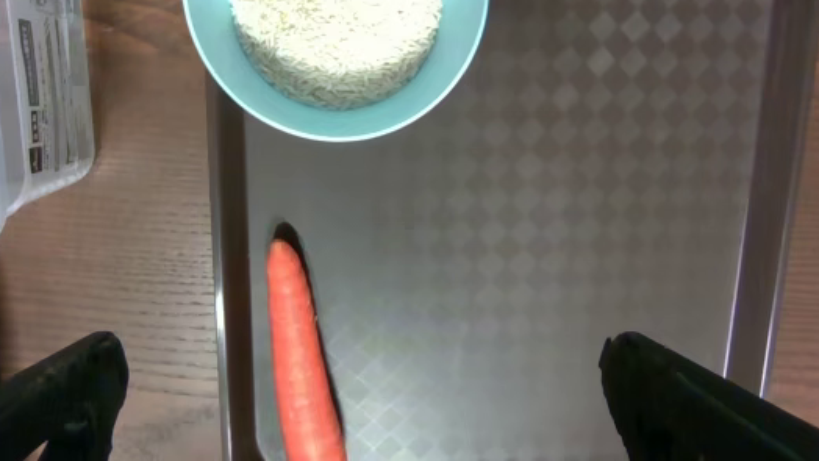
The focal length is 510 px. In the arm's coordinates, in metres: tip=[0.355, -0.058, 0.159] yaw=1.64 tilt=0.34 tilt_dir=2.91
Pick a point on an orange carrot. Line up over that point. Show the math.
Orange carrot: pixel (307, 408)
Spot straight below the gripper: (332, 203)
Error right in the picture ≈ -0.013 m
Error up in the picture ≈ -0.099 m
Picture right, in the arm's axes = (cos(yaw), sin(yaw)) = (cos(1.64), sin(1.64)) = (-0.069, 0.998)
Picture up, in the arm's axes = (-sin(yaw), cos(yaw)) = (-0.998, -0.069)
Move = error right × picture right + error up × picture up = -0.013 × (-0.069, 0.998) + (-0.099) × (-0.998, -0.069) = (0.100, -0.006) m
New position = tip + move = (0.355, -0.058) + (0.100, -0.006) = (0.455, -0.064) m
Length of the move = √(0.100² + (-0.006)²) = 0.100 m
Lined up before the move (within 0.02 m)? 0.100 ≥ 0.02, so no
